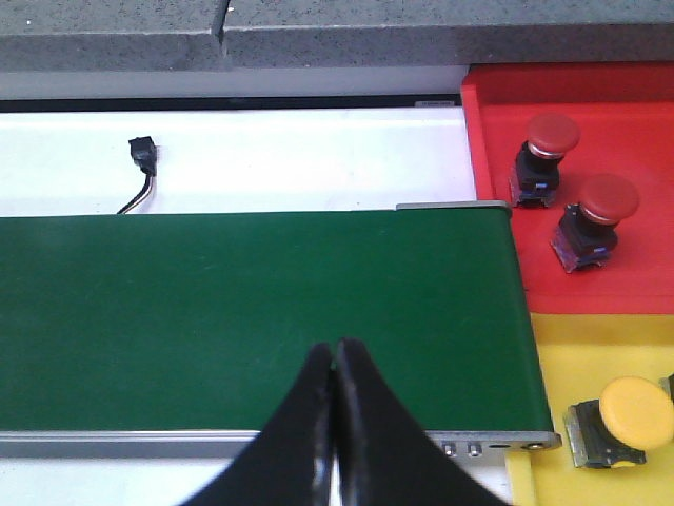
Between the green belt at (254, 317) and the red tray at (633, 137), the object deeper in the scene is the red tray.
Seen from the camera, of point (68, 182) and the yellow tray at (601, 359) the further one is point (68, 182).
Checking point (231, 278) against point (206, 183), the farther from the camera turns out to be point (206, 183).
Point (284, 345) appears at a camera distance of 31 centimeters.
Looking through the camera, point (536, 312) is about 35 centimeters away.
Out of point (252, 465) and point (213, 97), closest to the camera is point (252, 465).
